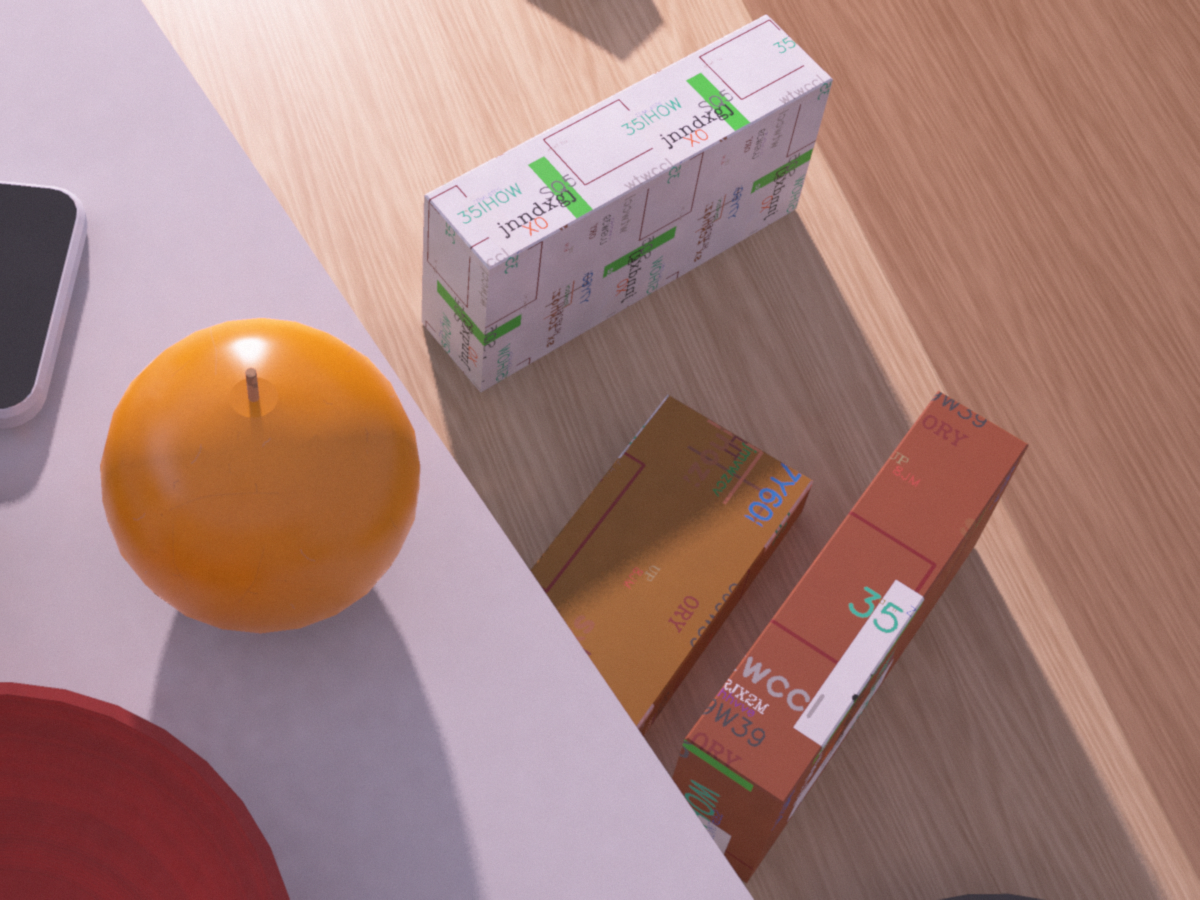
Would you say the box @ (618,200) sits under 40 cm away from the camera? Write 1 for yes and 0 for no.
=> 0
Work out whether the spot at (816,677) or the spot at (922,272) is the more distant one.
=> the spot at (922,272)
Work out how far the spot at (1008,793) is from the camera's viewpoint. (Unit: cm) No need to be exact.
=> 73 cm
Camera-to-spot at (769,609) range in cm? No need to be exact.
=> 76 cm
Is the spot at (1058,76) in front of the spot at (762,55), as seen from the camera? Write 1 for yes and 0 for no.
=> 0
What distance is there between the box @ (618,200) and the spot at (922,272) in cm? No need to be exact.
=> 106 cm
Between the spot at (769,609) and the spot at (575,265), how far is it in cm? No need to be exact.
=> 15 cm
